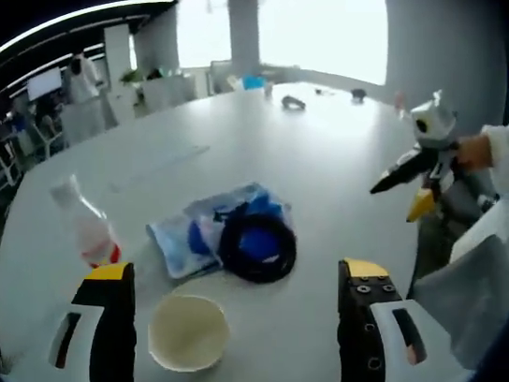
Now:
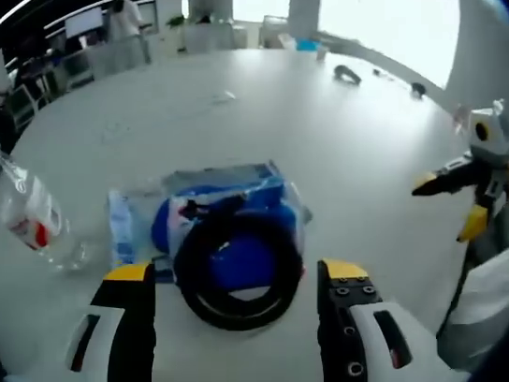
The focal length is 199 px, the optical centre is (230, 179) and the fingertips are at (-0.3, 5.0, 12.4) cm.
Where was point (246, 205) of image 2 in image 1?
[249, 209]
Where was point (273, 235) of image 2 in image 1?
[271, 222]
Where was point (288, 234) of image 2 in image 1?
[279, 218]
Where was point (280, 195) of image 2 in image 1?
[267, 199]
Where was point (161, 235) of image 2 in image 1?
[197, 243]
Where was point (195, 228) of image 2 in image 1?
[225, 227]
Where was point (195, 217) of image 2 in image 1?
[223, 220]
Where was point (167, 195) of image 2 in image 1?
[192, 217]
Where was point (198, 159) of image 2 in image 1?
[200, 193]
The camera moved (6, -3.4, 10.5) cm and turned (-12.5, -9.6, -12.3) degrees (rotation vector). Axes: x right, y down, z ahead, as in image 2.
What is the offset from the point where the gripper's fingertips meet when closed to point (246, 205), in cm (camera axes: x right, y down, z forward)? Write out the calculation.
In image 1: (249, 209)
Lens distortion: small
Without the rotation = (249, 209) rotated by (12.5, 9.6, 12.3) degrees = (281, 173)
Shift in x = 281 - 246 = 35 px
Pixels from centre = 281 - 230 = 51 px
Depth = (focal length * move right - pixels from centre * move ahead) / shift = (199 * 6 - 51 * 10.5) / 35 = (1194 - 535.5) / 35 = 658.5 / 35 = 18.8 cm
Right of the camera = (x - centre x) * depth / focal length = (246 - 230) * 18.8 / 199 = 1.5 cm
Down from the camera = (y - centre y) * depth / focal length = (205 - 179) * 18.8 / 199 = 2.5 cm
Offset = (right, down, depth) - fingertips = (1.5, 2.5, 18.8) - (-0.3, 5.0, 12.4) = (1.8, -2.5, 6.4) cm
If I closed now, would that point be between the fingertips? no
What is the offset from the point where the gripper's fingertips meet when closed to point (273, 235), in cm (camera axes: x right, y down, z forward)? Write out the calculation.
In image 1: (271, 222)
Lens distortion: small
Without the rotation = (271, 222) rotated by (12.5, 9.6, 12.3) degrees = (300, 191)
Shift in y = 191 - 235 = -44 px
Pixels from centre = 191 - 179 = 12 px
Depth = (focal length * move down - pixels from centre * move ahead) / shift = (199 * (-3.4) - 12 * 10.5) / (-44) = (-676.6 - 126) / (-44) = -802.6 / (-44) = 18.2 cm
Right of the camera ~ 4.1 cm
Down from the camera ~ 5.3 cm
Offset = (right, down, depth) - fingertips = (4.1, 5.3, 18.2) - (-0.3, 5.0, 12.4) = (4.4, 0.3, 5.8) cm
If I closed now, would that point be between the fingertips? no
